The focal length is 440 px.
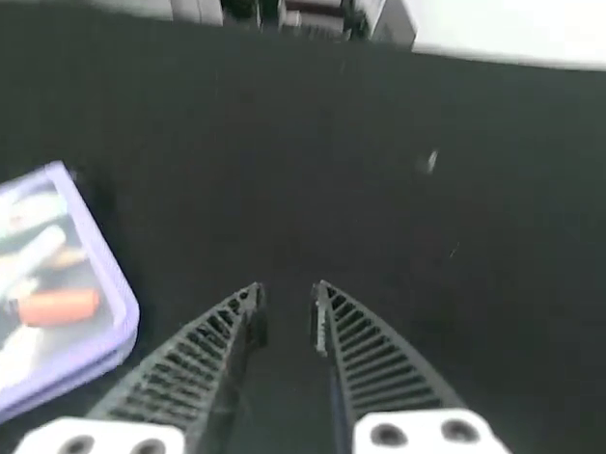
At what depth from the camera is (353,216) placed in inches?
12.65

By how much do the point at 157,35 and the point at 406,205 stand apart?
0.265 metres

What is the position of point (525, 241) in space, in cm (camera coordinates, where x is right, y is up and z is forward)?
(16.7, -1.1, 33.3)

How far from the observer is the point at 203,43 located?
390 mm

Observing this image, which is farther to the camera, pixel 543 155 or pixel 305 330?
pixel 543 155

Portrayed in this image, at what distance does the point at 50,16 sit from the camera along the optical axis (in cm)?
37.7

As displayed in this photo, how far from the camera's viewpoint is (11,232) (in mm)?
279

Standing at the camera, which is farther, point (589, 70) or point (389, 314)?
point (589, 70)

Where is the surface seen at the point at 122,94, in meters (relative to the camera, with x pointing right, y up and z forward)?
(-0.144, 0.105, 0.346)

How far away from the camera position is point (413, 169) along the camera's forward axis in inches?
13.91

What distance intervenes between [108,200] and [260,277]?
0.117 m

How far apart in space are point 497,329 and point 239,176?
0.679 feet

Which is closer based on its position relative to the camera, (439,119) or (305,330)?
(305,330)

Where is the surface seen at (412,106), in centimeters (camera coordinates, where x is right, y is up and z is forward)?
(9.8, 10.8, 39.1)

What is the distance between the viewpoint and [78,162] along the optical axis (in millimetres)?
308

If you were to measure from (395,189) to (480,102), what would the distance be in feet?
0.467

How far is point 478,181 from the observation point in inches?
14.04

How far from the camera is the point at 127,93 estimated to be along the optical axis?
347 mm

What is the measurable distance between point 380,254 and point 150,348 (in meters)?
0.162

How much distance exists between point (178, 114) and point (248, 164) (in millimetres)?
73

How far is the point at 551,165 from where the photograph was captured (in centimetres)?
37.8
